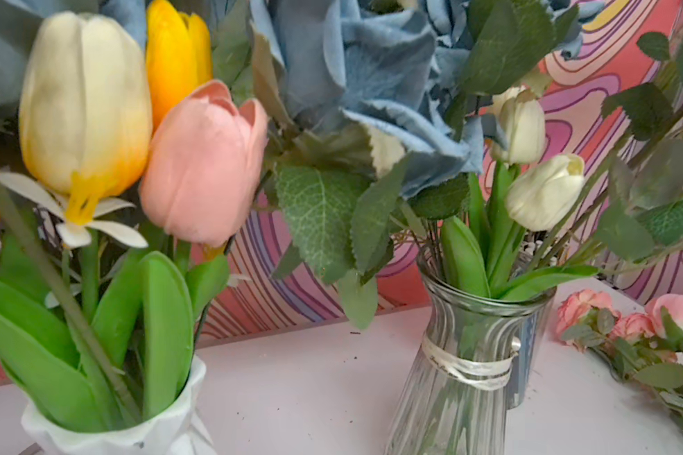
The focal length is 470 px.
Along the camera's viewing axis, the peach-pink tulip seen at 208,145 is 13 cm out.
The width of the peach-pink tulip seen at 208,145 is 3 cm.
